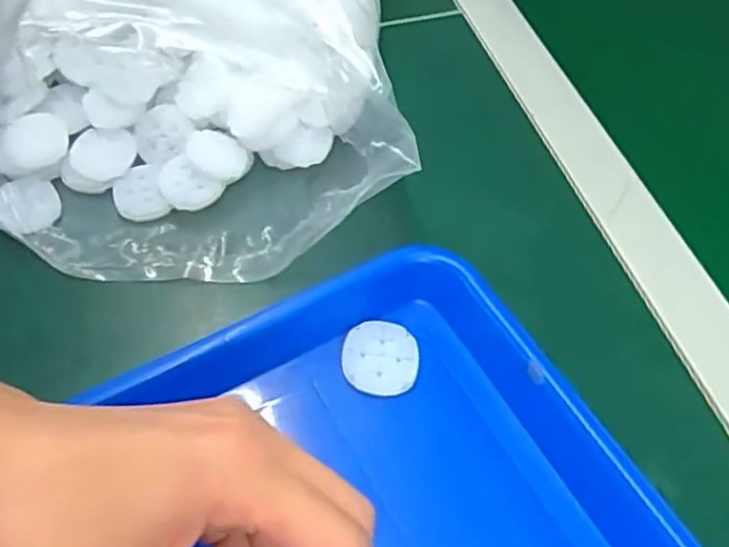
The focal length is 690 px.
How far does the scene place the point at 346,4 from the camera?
0.405 m

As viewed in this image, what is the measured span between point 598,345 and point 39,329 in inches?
11.61

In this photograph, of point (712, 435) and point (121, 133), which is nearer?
point (712, 435)

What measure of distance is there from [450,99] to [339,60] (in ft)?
0.319

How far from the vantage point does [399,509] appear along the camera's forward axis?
0.310 metres

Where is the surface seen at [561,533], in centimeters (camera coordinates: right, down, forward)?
(8.0, 10.7, 30.6)

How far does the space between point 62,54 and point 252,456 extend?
0.297 meters

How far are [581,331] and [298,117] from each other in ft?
0.622

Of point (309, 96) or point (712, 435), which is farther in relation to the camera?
point (309, 96)

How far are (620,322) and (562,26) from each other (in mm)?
901

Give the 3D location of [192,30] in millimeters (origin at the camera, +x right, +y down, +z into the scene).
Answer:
(-90, -127, 347)

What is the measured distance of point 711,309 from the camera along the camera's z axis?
0.385 metres

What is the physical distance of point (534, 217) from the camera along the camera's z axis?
0.401 metres

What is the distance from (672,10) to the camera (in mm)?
1087

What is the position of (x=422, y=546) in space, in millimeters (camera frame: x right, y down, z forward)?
(23, 114, 303)

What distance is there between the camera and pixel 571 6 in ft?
3.596

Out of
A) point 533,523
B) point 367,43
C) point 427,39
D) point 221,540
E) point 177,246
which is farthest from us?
point 427,39

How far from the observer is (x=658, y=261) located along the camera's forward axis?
1.286ft

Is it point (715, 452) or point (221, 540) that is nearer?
point (221, 540)

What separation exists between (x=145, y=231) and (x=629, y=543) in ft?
0.894

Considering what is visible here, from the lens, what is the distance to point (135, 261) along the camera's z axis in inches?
14.20

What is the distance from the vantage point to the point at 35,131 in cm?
37.8

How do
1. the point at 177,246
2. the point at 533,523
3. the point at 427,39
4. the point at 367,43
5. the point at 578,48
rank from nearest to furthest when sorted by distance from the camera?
1. the point at 533,523
2. the point at 177,246
3. the point at 367,43
4. the point at 427,39
5. the point at 578,48
